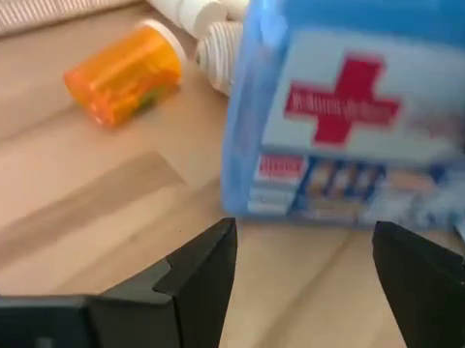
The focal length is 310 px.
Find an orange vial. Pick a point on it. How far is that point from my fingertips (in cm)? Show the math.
Where the fingertips would meet: pixel (305, 232), depth ≈ 11.0 cm
Orange vial: pixel (120, 82), depth ≈ 19.9 cm
Forward = object depth - fingertip depth = 19.9 - 11.0 = 8.9 cm
Right of the fingertips ≈ -11.0 cm
Down from the fingertips ≈ -8.0 cm
Distance = √(forward² + right² + down²) = √(8.9² + (-11.0)² + (-8.0)²) = 16.3 cm
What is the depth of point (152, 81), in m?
0.214
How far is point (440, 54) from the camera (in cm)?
10.6
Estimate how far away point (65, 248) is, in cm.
16.5
